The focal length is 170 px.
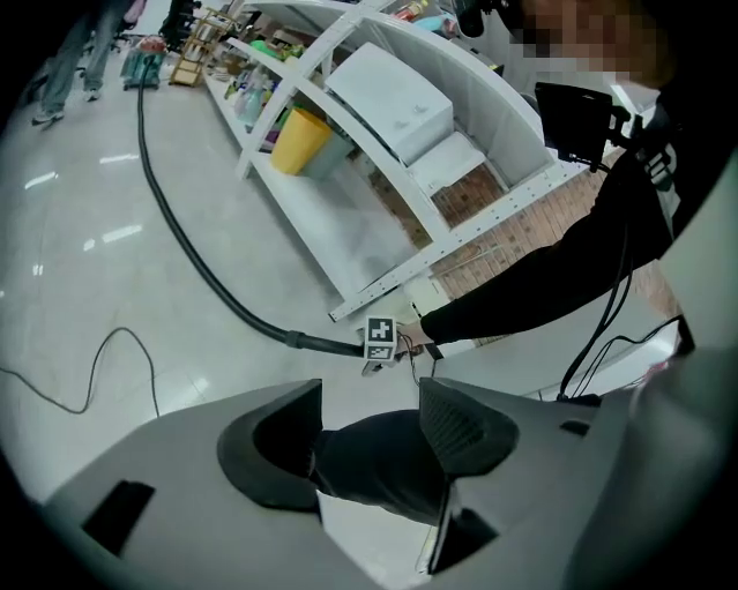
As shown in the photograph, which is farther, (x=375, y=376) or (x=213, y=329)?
(x=375, y=376)

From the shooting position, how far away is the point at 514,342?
99.0 centimetres

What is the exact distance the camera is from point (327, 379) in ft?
2.124

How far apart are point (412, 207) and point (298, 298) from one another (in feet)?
1.850

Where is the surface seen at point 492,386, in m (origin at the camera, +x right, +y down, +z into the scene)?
(0.737, 0.548, 0.848)

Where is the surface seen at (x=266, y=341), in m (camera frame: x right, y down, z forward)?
(-0.358, 0.161, 0.551)

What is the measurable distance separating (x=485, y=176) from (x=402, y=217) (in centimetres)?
58.9

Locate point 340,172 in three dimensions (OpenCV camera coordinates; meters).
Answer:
(-0.210, -0.885, 1.104)

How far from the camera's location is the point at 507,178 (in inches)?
25.60

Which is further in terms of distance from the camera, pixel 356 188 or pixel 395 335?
pixel 356 188

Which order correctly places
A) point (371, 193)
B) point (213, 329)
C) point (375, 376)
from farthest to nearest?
point (371, 193)
point (375, 376)
point (213, 329)

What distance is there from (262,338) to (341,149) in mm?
979

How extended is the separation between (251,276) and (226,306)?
6.12 inches

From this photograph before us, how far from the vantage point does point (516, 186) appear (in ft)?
2.005

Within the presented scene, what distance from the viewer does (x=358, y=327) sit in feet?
2.711

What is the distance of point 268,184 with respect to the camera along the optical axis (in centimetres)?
67.7

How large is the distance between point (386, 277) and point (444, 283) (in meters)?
0.738

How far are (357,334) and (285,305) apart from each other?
14.66 inches

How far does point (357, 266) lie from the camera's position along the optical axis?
825 mm

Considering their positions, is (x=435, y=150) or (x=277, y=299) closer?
(x=435, y=150)

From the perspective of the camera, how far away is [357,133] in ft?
1.476

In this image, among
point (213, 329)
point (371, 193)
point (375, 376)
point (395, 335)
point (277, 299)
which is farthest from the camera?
point (371, 193)

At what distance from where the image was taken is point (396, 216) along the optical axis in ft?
3.687
